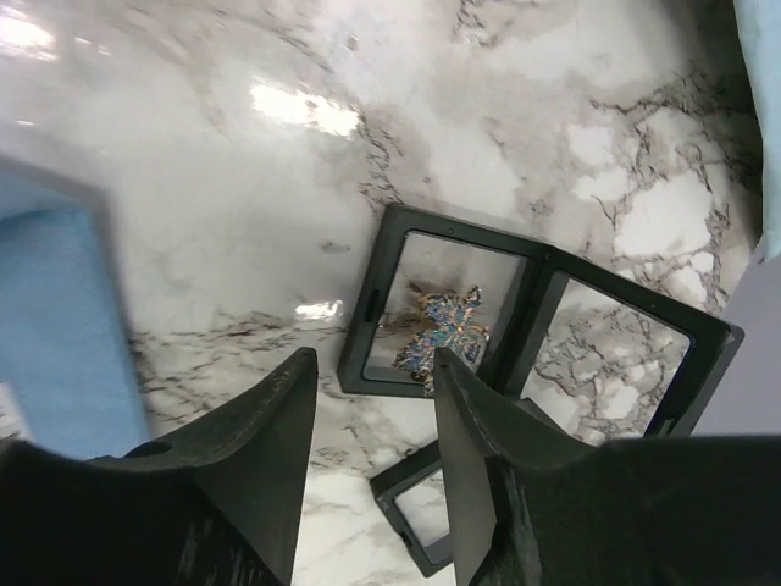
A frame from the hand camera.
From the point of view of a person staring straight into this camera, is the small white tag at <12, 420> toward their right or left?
right
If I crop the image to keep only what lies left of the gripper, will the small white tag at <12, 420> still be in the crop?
yes
